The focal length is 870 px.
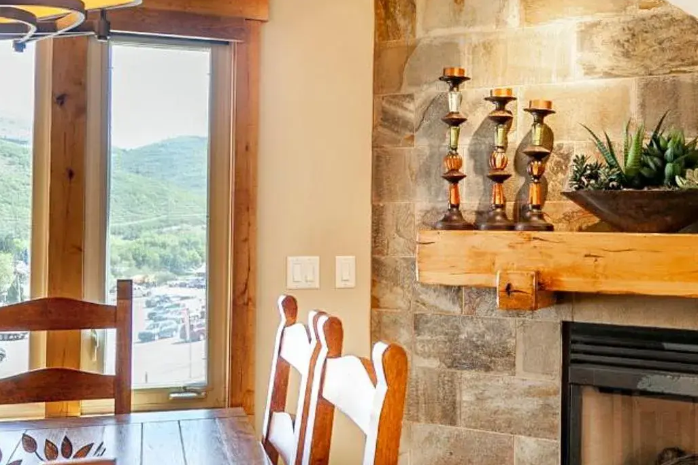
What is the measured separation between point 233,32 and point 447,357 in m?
1.27

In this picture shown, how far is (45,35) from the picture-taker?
1708mm

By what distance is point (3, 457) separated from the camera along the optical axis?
1.92m

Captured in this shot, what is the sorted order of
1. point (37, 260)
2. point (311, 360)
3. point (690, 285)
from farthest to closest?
1. point (37, 260)
2. point (690, 285)
3. point (311, 360)

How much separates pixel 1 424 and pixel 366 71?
1573mm

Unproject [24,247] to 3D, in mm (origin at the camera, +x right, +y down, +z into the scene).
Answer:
(-993, 45, 2797)

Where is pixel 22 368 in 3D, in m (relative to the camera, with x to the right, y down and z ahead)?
(-1.00, 0.42, 2.80)

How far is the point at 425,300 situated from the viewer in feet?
9.48

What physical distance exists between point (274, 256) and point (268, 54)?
2.21 feet

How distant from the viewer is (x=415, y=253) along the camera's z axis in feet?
9.45

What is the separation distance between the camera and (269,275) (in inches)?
115

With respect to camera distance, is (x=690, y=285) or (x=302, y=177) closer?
(x=690, y=285)

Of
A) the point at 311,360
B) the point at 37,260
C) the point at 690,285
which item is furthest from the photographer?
the point at 37,260

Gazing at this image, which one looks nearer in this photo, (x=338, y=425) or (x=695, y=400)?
(x=695, y=400)

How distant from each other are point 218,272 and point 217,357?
0.28m

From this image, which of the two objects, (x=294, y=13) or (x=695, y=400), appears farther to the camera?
(x=294, y=13)

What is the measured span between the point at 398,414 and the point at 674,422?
168 cm

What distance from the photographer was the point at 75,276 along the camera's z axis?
9.14 feet

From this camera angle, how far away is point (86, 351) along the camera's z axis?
283cm

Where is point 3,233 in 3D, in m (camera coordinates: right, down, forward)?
(-1.05, 0.00, 2.79)

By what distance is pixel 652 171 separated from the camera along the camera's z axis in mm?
2307

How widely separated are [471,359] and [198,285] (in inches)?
36.6

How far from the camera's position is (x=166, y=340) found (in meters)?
2.89
